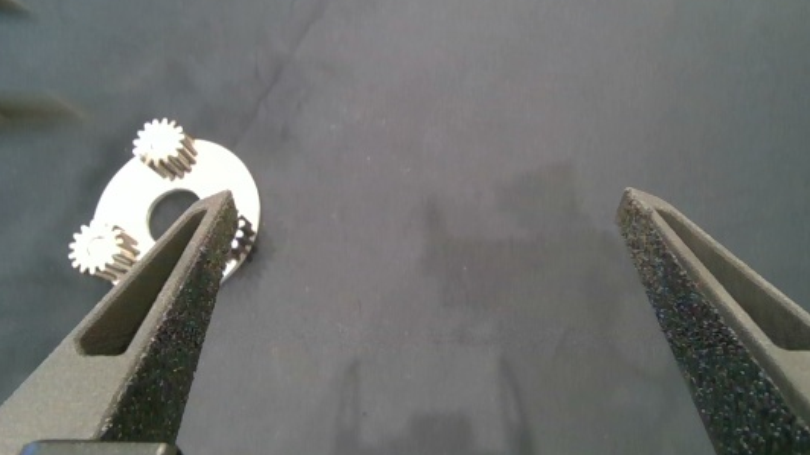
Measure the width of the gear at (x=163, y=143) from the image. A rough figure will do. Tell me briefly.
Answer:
Close to 46 mm.
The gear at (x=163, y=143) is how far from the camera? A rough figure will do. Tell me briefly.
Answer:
Roughly 388 mm.
